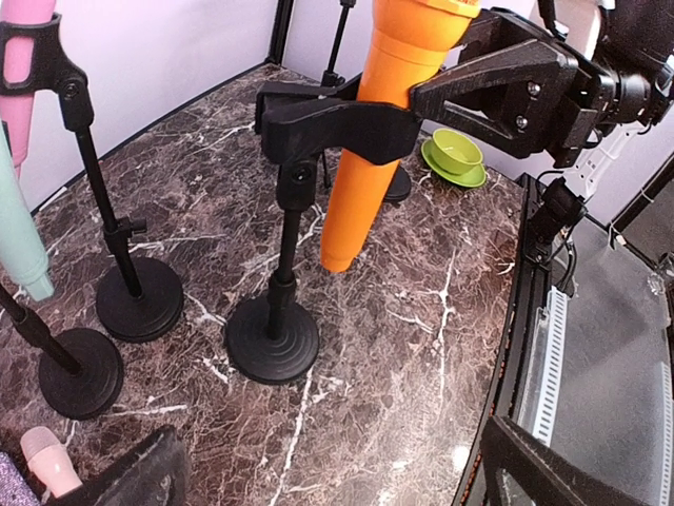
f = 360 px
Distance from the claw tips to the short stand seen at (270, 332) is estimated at 305 millimetres.
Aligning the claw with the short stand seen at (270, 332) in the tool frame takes 68 millimetres left and 149 millimetres down.
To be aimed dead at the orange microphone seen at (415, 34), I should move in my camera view up.
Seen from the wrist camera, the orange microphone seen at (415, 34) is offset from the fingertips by 30 millimetres right.
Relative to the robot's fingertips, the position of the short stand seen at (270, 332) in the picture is higher.
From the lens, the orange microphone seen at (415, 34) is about 117 millimetres away.
